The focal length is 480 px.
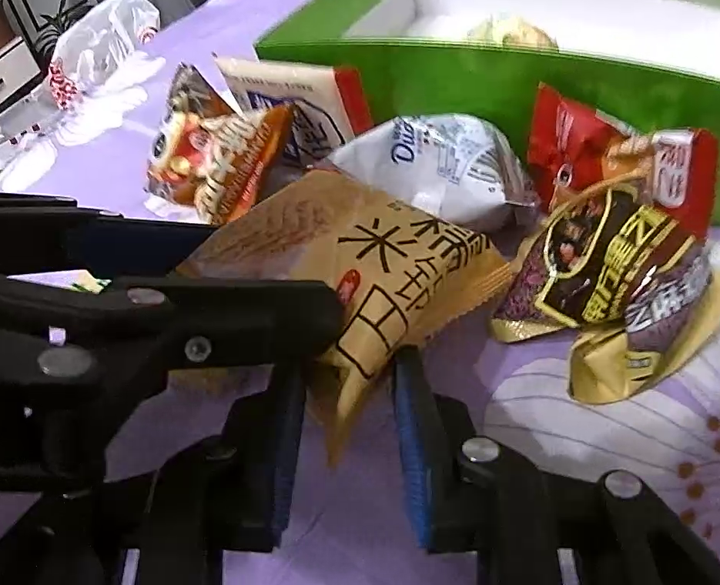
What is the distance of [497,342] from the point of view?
0.161m

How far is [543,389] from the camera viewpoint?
14.6 centimetres

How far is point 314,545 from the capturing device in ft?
0.424

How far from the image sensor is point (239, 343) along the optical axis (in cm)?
8.6

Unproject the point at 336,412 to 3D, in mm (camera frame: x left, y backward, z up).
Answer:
(5, -108, -28)

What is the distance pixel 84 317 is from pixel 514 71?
16.6 centimetres

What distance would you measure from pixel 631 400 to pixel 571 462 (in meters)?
0.030

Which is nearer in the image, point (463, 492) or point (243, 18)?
point (463, 492)

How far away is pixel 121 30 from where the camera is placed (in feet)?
2.158

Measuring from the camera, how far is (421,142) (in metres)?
0.156

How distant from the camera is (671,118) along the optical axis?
142 mm

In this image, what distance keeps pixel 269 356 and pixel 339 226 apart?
4.2cm

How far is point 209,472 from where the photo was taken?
0.240 feet

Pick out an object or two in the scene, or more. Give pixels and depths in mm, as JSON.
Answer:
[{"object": "red packet", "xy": [618, 152], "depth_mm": 149}, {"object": "black-gold packet", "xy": [604, 275], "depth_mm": 122}]

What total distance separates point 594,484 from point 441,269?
0.214 feet

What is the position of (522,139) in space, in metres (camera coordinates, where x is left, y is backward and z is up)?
(-0.070, -0.186, 0.064)

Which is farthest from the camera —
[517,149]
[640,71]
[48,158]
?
[48,158]

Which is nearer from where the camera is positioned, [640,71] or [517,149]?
[640,71]
